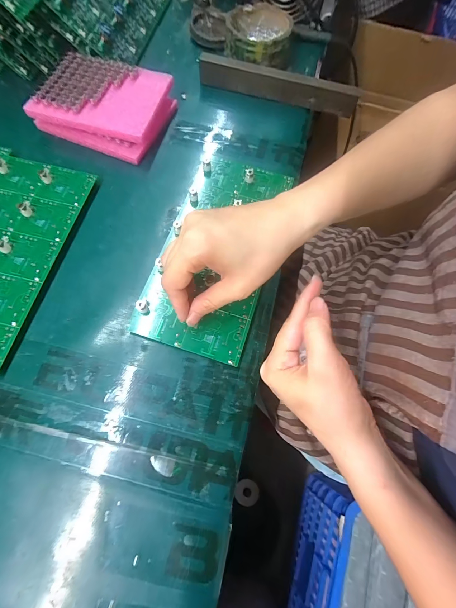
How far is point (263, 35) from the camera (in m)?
0.361
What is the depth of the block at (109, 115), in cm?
33.8
